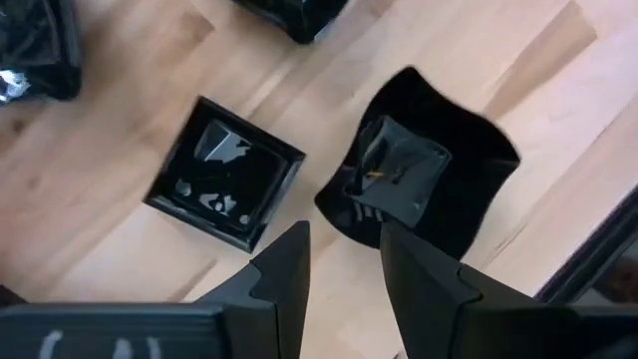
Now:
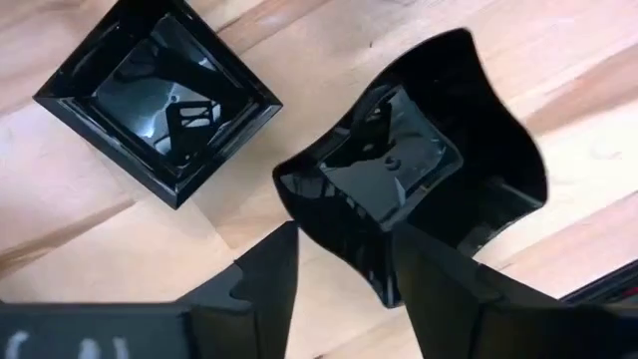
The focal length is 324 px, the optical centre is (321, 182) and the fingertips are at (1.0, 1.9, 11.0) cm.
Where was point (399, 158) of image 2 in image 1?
[399, 164]
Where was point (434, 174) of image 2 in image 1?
[434, 171]
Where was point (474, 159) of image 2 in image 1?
[457, 150]
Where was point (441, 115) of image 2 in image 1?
[421, 125]
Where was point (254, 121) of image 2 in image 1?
[289, 172]
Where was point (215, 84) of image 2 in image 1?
[254, 156]
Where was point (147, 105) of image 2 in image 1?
[211, 185]
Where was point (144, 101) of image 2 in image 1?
[208, 183]
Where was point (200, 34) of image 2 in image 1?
[238, 125]
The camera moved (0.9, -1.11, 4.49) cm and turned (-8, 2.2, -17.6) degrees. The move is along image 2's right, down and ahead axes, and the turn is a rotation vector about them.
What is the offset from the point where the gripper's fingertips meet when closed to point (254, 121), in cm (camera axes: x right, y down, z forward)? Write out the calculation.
Match in image 1: (289, 172)
Lens distortion: small
With the camera's turn undone = (289, 172) rotated by (8, -2.2, 17.6) degrees = (288, 115)
Parallax in x = 288 - 254 = 34 px
Pixels from centre = 288 - 321 = -33 px
Depth = (focal length × move right - pixels from centre × move ahead) / parallax = (324 × 0.9 - (-33) × 4.49) / 34 = (291.6 - (-148.17)) / 34 = 439.77 / 34 = 12.9 cm
Right of the camera = (x - centre x) × depth / focal length = (254 - 321) × 12.9 / 324 = -2.7 cm
Down from the camera = (y - centre y) × depth / focal length = (121 - 182) × 12.9 / 324 = -2.4 cm
From the fingertips = (right, down, depth) - fingertips = (-2.7, -2.4, 12.9) - (1.0, 1.9, 11.0) = (-3.7, -4.3, 1.9) cm
Between the fingers? no
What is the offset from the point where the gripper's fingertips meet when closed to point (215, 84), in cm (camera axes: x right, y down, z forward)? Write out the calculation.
Match in image 1: (254, 156)
Lens distortion: small
With the camera's turn undone = (254, 156) rotated by (8, -2.2, 17.6) degrees = (258, 88)
Parallax in x = 258 - 215 = 43 px
Pixels from centre = 258 - 321 = -63 px
Depth = (focal length × move right - pixels from centre × move ahead) / parallax = (324 × 0.9 - (-63) × 4.49) / 43 = (291.6 - (-282.87)) / 43 = 574.47 / 43 = 13.4 cm
Right of the camera = (x - centre x) × depth / focal length = (215 - 321) × 13.4 / 324 = -4.4 cm
Down from the camera = (y - centre y) × depth / focal length = (84 - 182) × 13.4 / 324 = -4.1 cm
From the fingertips = (right, down, depth) - fingertips = (-4.4, -4.1, 13.4) - (1.0, 1.9, 11.0) = (-5.4, -6.0, 2.4) cm
Between the fingers? no
